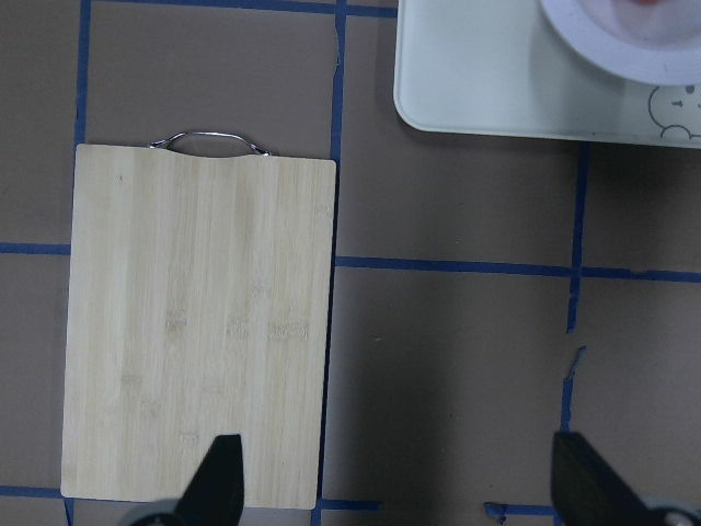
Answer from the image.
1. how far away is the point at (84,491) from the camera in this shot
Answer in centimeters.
47.6 centimeters
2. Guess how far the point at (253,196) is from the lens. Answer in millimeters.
467 millimeters
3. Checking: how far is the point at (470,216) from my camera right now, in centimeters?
48.8 centimeters
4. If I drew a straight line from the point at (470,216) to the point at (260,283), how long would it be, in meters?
0.209 meters
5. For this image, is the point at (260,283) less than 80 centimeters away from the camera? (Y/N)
Y
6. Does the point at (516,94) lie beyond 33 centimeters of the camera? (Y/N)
Y
